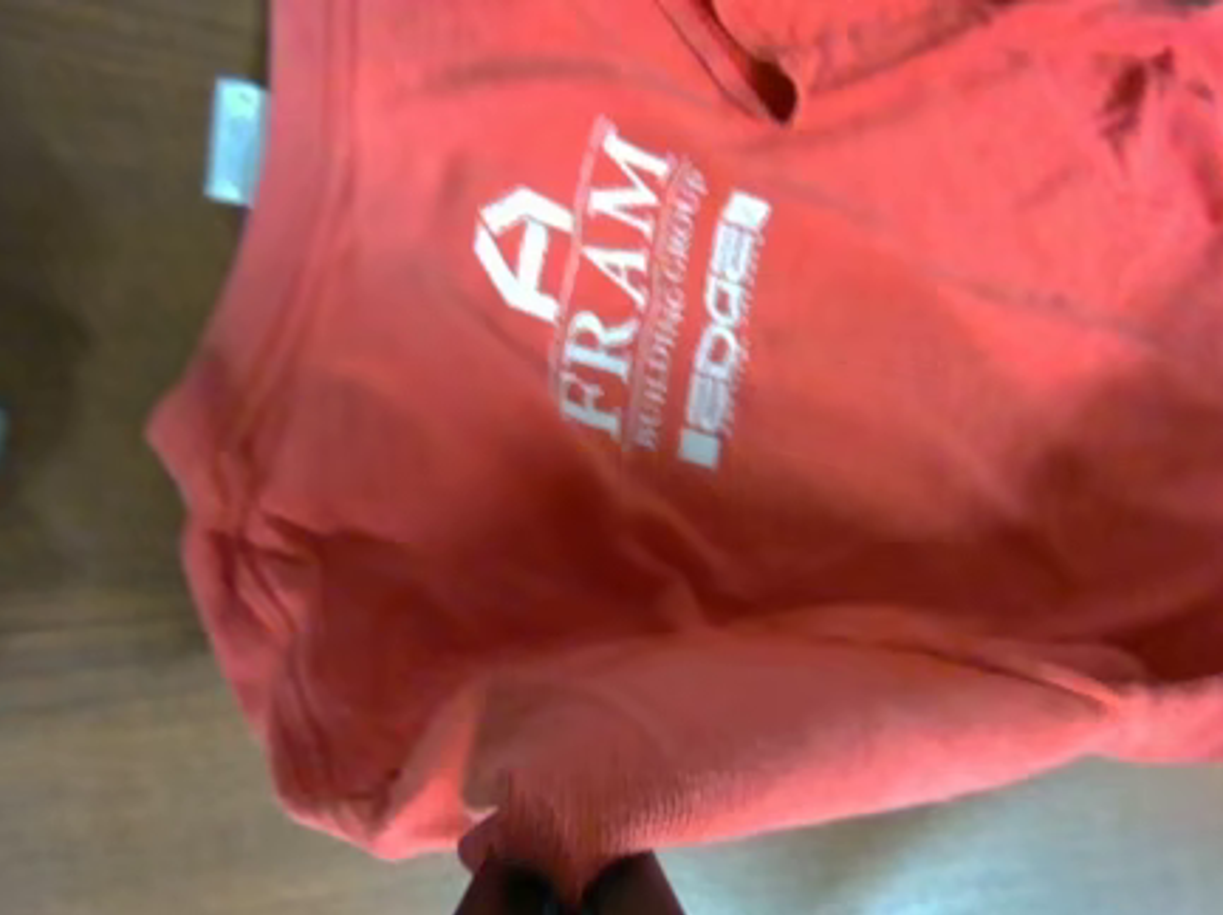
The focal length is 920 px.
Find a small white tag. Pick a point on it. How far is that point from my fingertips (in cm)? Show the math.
Where the fingertips would meet: pixel (570, 834), depth ≈ 9.5 cm
Small white tag: pixel (241, 100), depth ≈ 25.4 cm
Forward = object depth − fingertip depth = 25.4 − 9.5 = 15.9 cm
Right of the fingertips ≈ -9.3 cm
Down from the fingertips ≈ -14.8 cm
Distance = √(forward² + right² + down²) = √(15.9² + (-9.3)² + (-14.8)²) = 23.6 cm
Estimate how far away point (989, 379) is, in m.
0.37
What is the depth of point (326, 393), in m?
0.26
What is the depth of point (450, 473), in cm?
27.8
